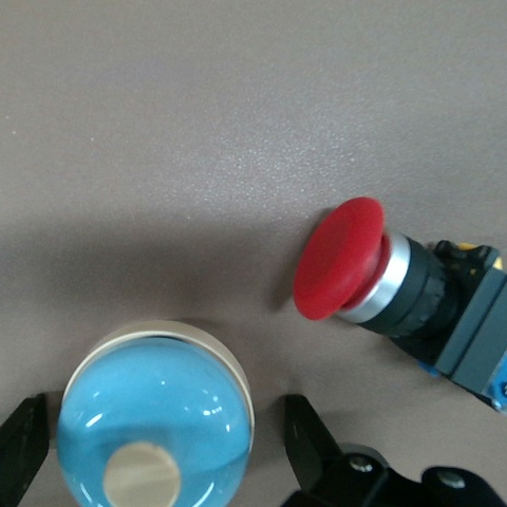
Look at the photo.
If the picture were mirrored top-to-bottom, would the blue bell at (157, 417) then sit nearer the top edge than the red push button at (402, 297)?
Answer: yes
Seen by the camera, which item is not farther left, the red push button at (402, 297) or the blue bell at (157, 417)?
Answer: the red push button
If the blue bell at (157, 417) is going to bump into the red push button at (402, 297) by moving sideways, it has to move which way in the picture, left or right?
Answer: right
